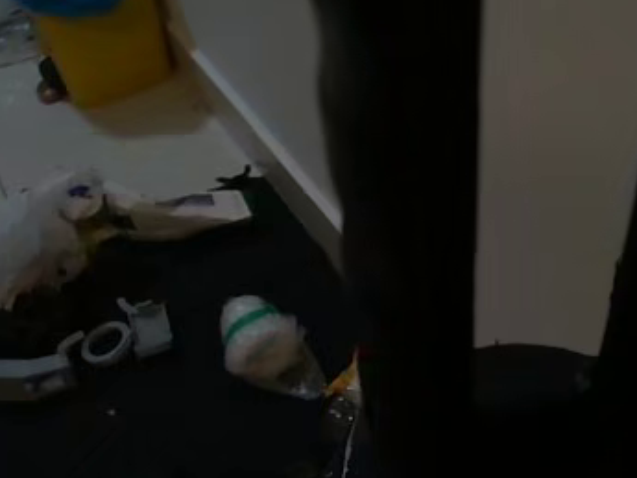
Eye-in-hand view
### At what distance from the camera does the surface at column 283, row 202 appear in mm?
About 1011 mm from the camera.

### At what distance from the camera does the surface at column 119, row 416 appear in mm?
About 812 mm from the camera.

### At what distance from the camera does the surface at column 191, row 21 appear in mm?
About 1116 mm from the camera.

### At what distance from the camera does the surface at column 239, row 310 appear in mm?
About 827 mm from the camera.

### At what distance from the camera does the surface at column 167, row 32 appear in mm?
About 1223 mm from the camera.

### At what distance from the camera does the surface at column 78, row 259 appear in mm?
About 937 mm from the camera.

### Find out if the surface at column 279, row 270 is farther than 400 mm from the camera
Yep

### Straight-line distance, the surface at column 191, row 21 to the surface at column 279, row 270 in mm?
412 mm

